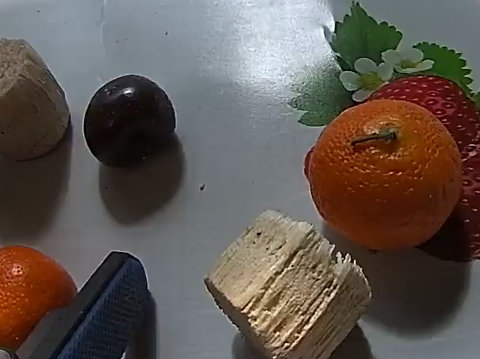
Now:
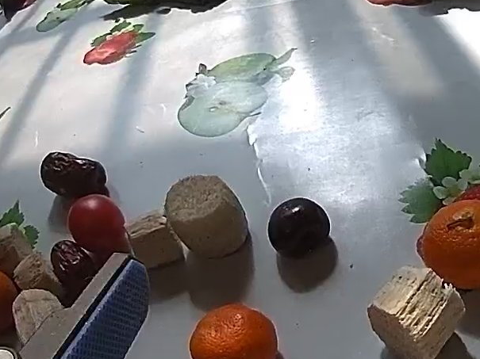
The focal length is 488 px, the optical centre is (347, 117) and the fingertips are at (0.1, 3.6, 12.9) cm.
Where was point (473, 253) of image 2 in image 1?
[393, 196]
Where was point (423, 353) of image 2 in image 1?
out of view
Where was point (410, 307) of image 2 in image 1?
[269, 298]
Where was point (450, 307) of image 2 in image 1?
[343, 297]
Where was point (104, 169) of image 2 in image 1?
out of view
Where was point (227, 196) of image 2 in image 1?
[30, 71]
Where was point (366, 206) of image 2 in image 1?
[236, 92]
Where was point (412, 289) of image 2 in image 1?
[276, 262]
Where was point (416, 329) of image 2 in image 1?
[279, 338]
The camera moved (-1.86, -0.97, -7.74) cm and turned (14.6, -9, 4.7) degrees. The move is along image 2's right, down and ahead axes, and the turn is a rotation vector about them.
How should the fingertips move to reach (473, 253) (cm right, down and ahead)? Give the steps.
In image 1: (393, 196)
Lens distortion: too large to triangulate
Estimated depth ≈ 16.6 cm
Right of the camera ≈ 4.5 cm
Down from the camera ≈ 4.9 cm
Offset = (right, down, depth) − fingertips = (4.5, 4.9, 16.6) − (0.1, 3.6, 12.9) = (4.4, 1.3, 3.7) cm
Between the fingers? no
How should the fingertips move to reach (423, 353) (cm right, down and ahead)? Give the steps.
In image 1: out of view, so can't triangulate
Estimated depth ≈ 14.4 cm
Right of the camera ≈ 2.5 cm
Down from the camera ≈ 7.7 cm
Offset = (right, down, depth) − fingertips = (2.5, 7.7, 14.4) − (0.1, 3.6, 12.9) = (2.4, 4.1, 1.5) cm
Between the fingers? no
